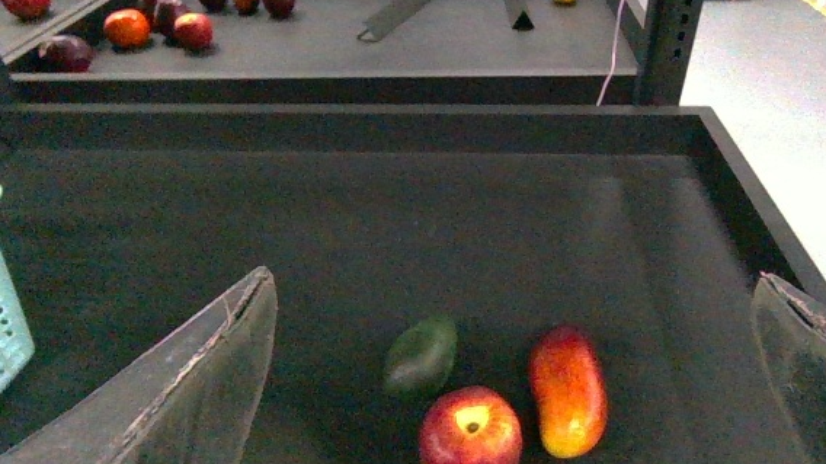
Q1. Is the horizontal gap from the red-orange-yellow mango to the right edge bigger than half the image width?
A) yes B) no
A1. B) no

Q2. If you push the red-orange-yellow mango toward the centre of the photo, on which side of it are you, right or left?
A) left B) right
A2. B) right

Q3. To line up the gripper with the dark green fruit seen at 423,355, which way, right or left, should the dark green fruit seen at 423,355 be moved in the camera's view?
A) right B) left
A3. A) right

